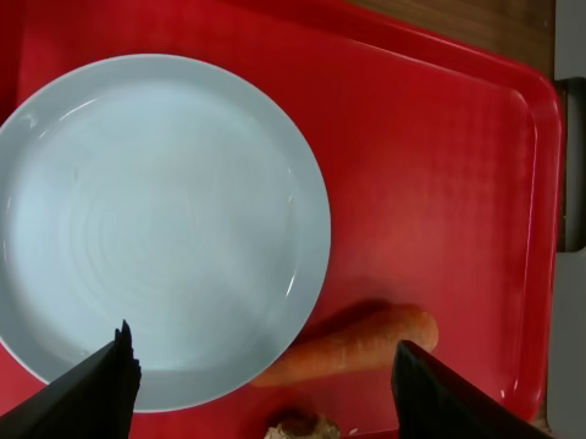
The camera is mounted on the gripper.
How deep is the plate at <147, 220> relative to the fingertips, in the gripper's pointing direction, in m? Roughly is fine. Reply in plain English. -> The axial distance from the jaws to the plate at <147, 220> is 0.13 metres.
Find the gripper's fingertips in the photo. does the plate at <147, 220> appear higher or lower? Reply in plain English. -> The plate at <147, 220> is higher in the photo.
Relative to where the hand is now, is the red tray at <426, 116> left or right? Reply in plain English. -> In this image, the red tray at <426, 116> sits on the gripper's right.
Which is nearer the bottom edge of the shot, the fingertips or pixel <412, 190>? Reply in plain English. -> The fingertips are nearer the bottom of the shot than pixel <412, 190>.
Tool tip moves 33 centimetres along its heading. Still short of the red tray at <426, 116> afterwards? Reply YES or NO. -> NO
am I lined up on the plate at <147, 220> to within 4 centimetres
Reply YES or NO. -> NO
